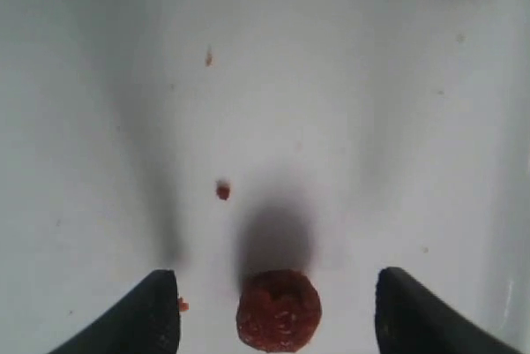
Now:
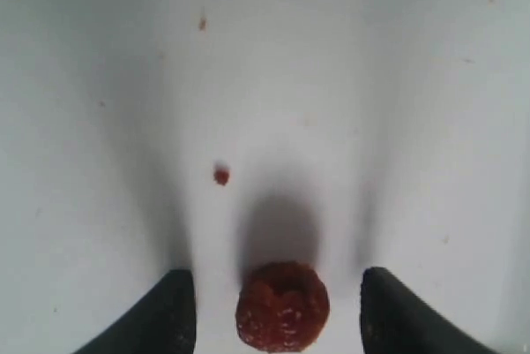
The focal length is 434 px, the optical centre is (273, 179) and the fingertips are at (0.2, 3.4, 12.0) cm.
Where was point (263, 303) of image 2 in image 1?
[262, 307]
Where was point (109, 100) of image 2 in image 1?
[124, 124]
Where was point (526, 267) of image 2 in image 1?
[497, 272]
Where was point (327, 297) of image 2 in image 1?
[319, 301]
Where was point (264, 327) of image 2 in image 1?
[262, 329]
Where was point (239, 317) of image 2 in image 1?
[239, 319]
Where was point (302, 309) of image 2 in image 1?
[297, 312]
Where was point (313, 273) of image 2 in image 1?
[306, 279]
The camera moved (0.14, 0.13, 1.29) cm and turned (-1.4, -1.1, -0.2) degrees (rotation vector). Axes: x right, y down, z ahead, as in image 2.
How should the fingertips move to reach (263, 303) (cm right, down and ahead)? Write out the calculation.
In image 1: (262, 307)
Lens distortion: small
Corrected for the turn = (262, 307) rotated by (1.4, 1.1, 0.2) degrees = (270, 295)
Shift in y = 295 - 303 = -8 px, too small to triangulate
Depth by eye: about 11.0 cm
Right of the camera = (x - centre x) * depth / focal length = (263 - 273) * 11.0 / 434 = -0.3 cm
Down from the camera = (y - centre y) * depth / focal length = (303 - 179) * 11.0 / 434 = 3.1 cm
From the fingertips = (right, down, depth) - fingertips = (-0.3, 3.1, 11.0) - (0.2, 3.4, 12.0) = (-0.5, -0.3, -1.0) cm
Would closing now pinch that exact spot? yes
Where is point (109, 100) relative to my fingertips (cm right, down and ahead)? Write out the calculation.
In image 1: (124, 124)
Lens distortion: small
Corrected for the turn = (124, 124) rotated by (1.4, 1.1, 0.2) degrees = (133, 113)
Shift in x = 133 - 109 = 24 px
Pixels from centre = 133 - 273 = -140 px
Depth = (focal length * move right - pixels from centre * move ahead) / shift = (434 * 0.14 - (-140) * 1.29) / 24 = (60.76 - (-180.6)) / 24 = 241.36 / 24 = 10.1 cm
Right of the camera = (x - centre x) * depth / focal length = (109 - 273) * 10.1 / 434 = -3.8 cm
Down from the camera = (y - centre y) * depth / focal length = (100 - 179) * 10.1 / 434 = -1.8 cm
From the fingertips = (right, down, depth) - fingertips = (-3.8, -1.8, 10.1) - (0.2, 3.4, 12.0) = (-4.0, -5.2, -1.9) cm
Would closing now pinch that exact spot? no
